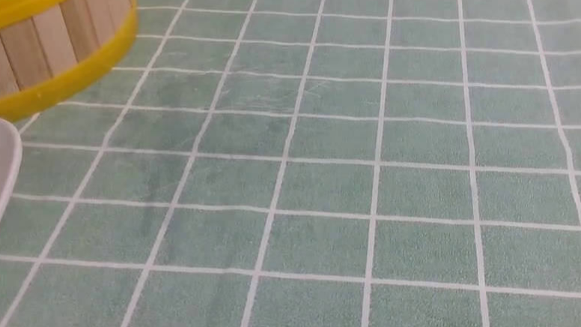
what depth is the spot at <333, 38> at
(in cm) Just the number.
45.0

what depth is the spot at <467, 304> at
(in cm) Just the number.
27.2

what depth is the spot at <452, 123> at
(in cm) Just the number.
37.0

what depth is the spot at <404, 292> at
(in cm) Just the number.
27.8

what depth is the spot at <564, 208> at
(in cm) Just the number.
31.2

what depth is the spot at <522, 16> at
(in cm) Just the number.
46.2

